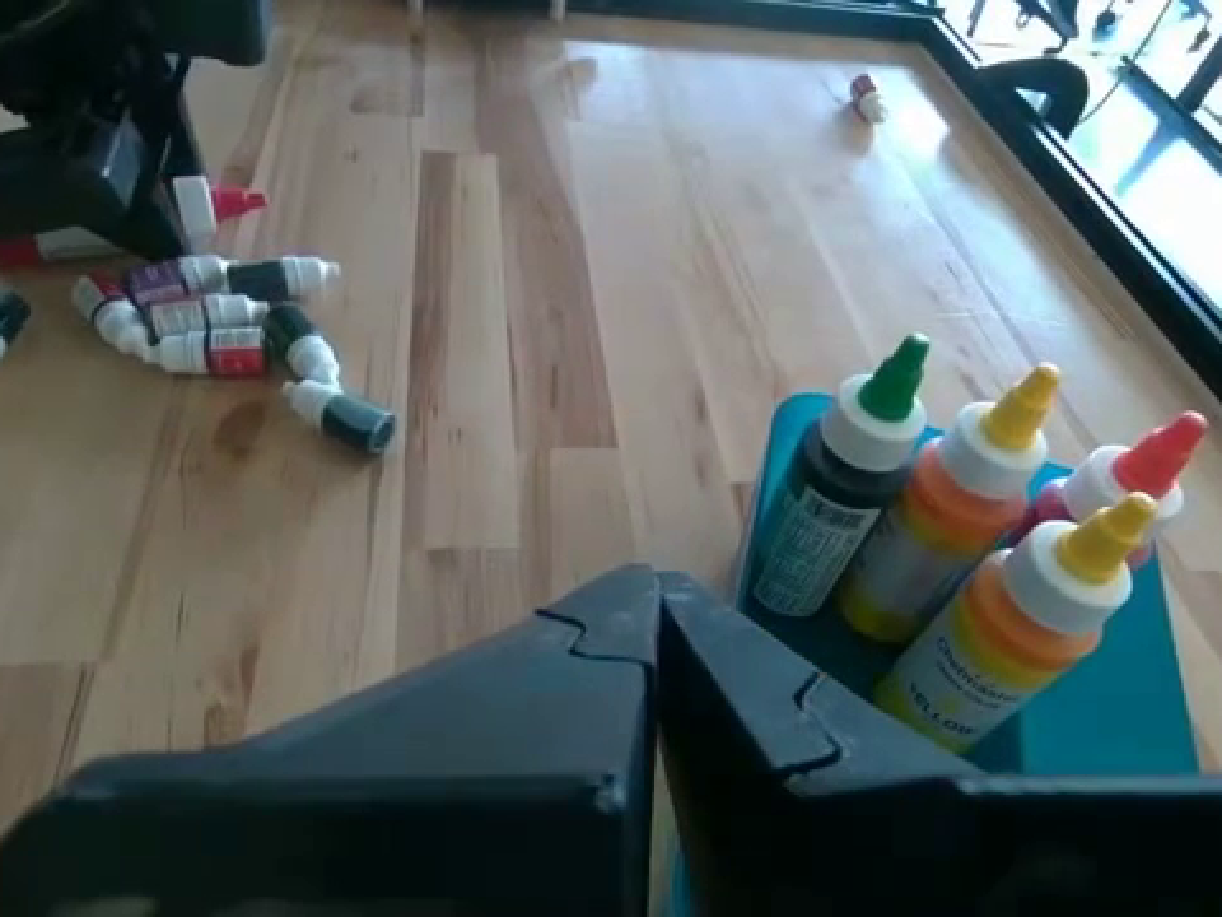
Let me know whether the green-tipped bottle exceeds 1.9 centimetres in width. True or false?
Answer: True
Checking: how far is the green-tipped bottle from my camera right now in centimeters?
Answer: ~24.4 centimetres
